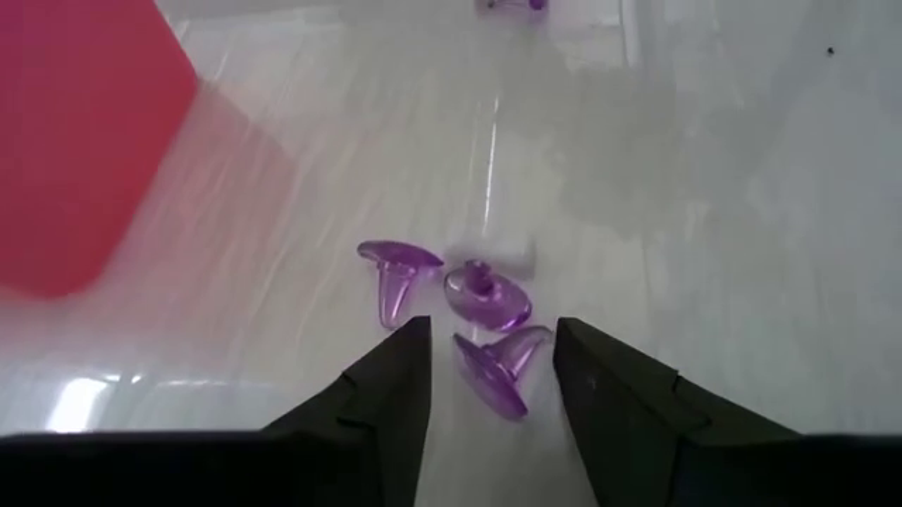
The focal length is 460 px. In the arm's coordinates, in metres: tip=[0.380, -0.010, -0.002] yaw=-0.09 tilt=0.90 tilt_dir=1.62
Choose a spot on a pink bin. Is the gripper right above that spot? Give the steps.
Pink bin: at (99, 79)
Going straight down, the gripper lands at: (498, 341)
Gap right in the image ≈ -0.118 m
Gap up in the image ≈ 0.081 m
Image right, in the arm's axes = (cos(yaw), sin(yaw)) = (cos(-0.09), sin(-0.09)) = (0.996, -0.090)
Image up, in the arm's axes = (-sin(yaw), cos(yaw)) = (0.090, 0.996)
Move = gap right * image right + gap up * image up = -0.118 * (0.996, -0.090) + 0.081 * (0.090, 0.996) = (-0.110, 0.091) m
Target = tip + move = (0.380, -0.010) + (-0.110, 0.091) = (0.270, 0.081) m
Distance to move = sqrt((-0.110)^2 + 0.091^2) = 0.143 m
Lined up (within 0.02 m)? 0.143 >= 0.02, so no
